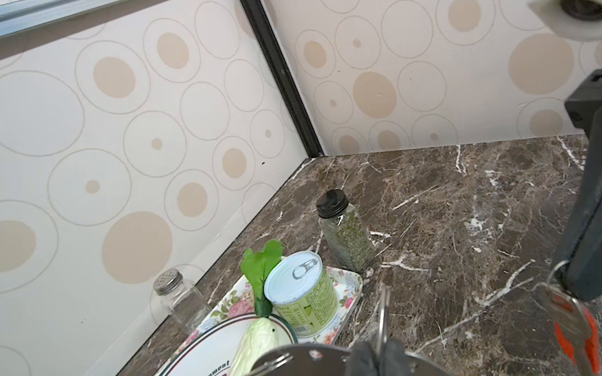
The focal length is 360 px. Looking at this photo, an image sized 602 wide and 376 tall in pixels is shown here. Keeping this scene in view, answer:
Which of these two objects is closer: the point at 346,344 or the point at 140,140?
the point at 346,344

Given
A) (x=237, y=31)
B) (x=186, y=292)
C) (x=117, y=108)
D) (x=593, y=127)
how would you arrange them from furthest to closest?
(x=237, y=31) > (x=117, y=108) > (x=186, y=292) > (x=593, y=127)

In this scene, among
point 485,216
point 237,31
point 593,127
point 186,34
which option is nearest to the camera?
point 593,127

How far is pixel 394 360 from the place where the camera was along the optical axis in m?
0.084

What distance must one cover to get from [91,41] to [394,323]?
0.566 m

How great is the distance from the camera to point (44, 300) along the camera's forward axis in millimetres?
556

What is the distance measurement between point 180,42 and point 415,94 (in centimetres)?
45.5

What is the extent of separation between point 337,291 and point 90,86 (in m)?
0.454

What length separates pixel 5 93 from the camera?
52.1 cm

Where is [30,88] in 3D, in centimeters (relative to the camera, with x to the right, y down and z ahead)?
(-34.0, -12.5, 53.9)

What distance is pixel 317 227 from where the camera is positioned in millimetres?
628

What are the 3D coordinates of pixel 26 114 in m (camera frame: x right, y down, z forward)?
(-0.342, -0.093, 0.539)

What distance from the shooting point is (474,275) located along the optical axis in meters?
0.402

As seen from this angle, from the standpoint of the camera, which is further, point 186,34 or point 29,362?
point 186,34

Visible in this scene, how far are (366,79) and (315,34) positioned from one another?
14.1cm

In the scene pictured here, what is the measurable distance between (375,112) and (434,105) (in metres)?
0.140

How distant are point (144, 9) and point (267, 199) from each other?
0.397m

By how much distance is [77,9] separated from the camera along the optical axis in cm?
54.4

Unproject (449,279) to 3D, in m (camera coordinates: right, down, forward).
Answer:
(0.183, 0.104, 0.416)

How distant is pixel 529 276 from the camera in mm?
365

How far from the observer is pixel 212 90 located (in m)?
0.738

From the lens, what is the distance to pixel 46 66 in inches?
21.65

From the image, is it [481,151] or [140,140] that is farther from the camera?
[140,140]
